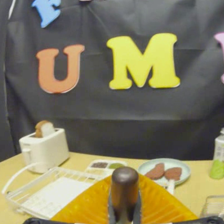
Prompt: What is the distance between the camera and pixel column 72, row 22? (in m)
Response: 0.901 m.

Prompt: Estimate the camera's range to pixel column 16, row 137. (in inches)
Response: 43.2 in.

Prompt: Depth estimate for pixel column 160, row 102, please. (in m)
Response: 0.853 m.

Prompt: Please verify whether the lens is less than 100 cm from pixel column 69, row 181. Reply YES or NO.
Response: YES.

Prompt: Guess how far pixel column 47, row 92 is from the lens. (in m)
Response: 1.000 m.

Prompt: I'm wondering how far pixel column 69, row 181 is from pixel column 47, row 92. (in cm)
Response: 62.8 cm.

